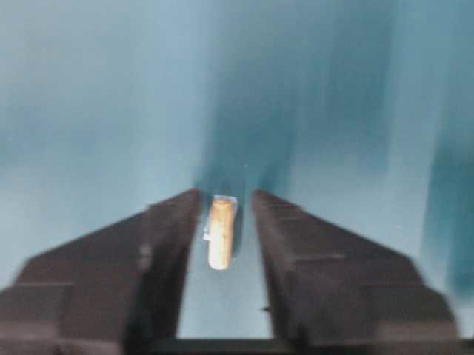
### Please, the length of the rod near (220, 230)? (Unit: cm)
2.7 cm.

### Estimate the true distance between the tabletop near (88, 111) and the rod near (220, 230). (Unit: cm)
6.5 cm.

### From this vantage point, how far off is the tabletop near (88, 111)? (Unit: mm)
176 mm.

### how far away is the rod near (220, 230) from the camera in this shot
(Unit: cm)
17.8 cm.

